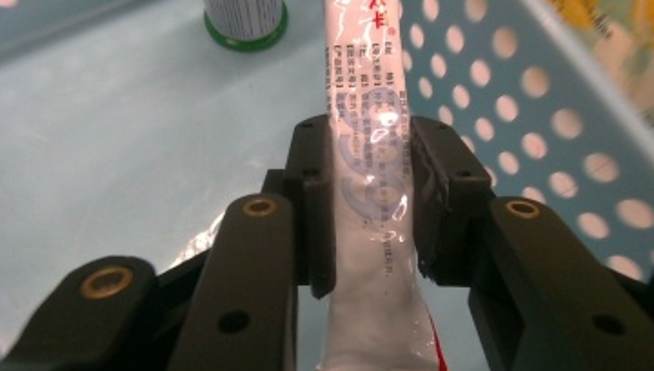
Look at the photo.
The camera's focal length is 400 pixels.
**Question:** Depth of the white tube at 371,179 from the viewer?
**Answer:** 3.4in

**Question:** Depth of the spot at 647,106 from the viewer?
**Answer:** 6.0in

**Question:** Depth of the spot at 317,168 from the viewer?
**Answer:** 3.0in

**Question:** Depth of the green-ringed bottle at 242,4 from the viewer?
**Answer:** 6.4in

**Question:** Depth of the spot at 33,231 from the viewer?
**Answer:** 6.4in

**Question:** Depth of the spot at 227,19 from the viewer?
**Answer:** 6.7in

